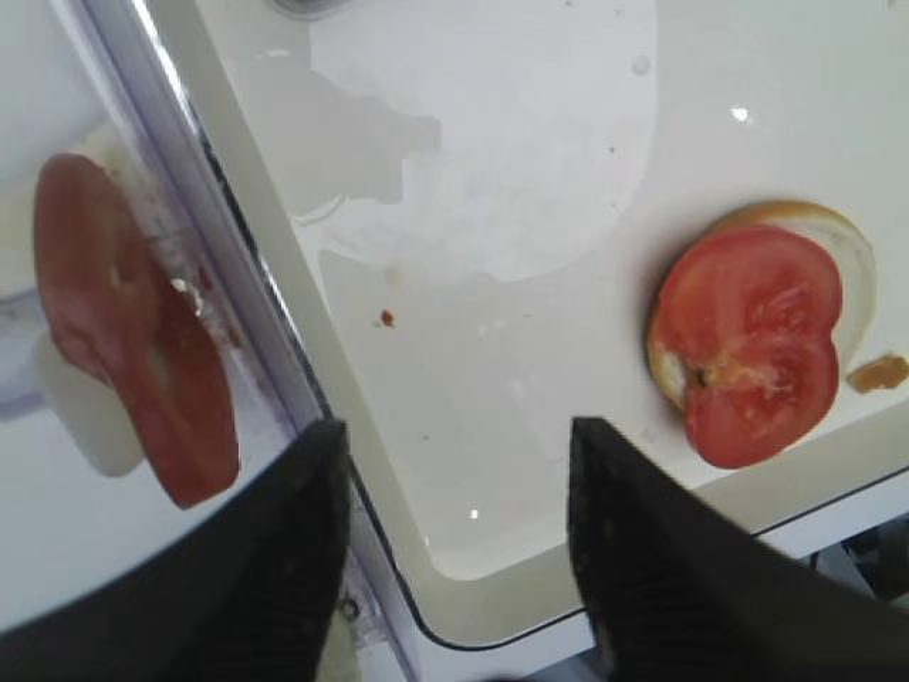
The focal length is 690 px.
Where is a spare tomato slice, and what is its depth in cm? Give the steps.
Location: (137, 364)
Edge pixels: (37, 187), (224, 489)
Span in pixels = √((224 − 37)² + (489 − 187)²) = 355 px
Physical span ≈ 8.2 cm
Distance = focal length × physical span ÷ span in pixels = 690 × 8.2 ÷ 355 = 15.9 cm
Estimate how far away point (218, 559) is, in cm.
7.5
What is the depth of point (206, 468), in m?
0.167
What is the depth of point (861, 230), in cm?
25.8
